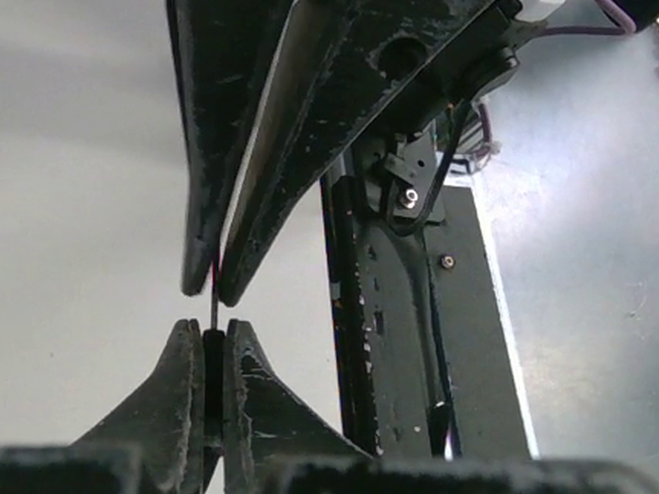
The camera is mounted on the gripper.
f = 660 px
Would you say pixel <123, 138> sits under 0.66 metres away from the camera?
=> yep
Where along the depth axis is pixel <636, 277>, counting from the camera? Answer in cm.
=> The distance from the camera to pixel <636, 277> is 60.8 centimetres.
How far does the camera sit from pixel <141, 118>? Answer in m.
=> The camera is separated from pixel <141, 118> by 0.435 metres.
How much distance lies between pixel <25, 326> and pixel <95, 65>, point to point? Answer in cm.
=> From pixel <25, 326> to pixel <95, 65> it is 19.3 centimetres.
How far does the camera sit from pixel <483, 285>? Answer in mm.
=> Pixel <483, 285> appears at a camera distance of 516 millimetres.
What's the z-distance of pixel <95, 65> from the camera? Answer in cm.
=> The camera sees pixel <95, 65> at a depth of 43.5 centimetres.
